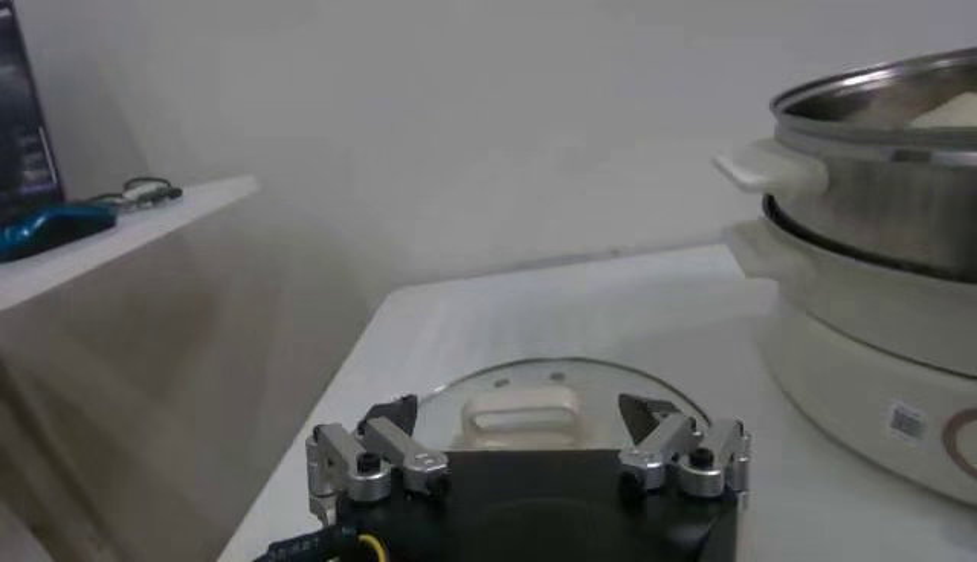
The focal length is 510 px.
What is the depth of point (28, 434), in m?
1.068
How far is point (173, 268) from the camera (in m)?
0.844
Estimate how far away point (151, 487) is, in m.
1.091
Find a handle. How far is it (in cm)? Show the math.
Pixel: (768, 168)
Opposite edges: (713, 161), (827, 172)
Size in pixels = √((827 - 713)² + (172 - 161)²) = 115 px
Real size ≈ 7.3 cm
Distance from the camera = focal length × real size / size in pixels = 510 × 7.3 / 115 = 32.4 cm
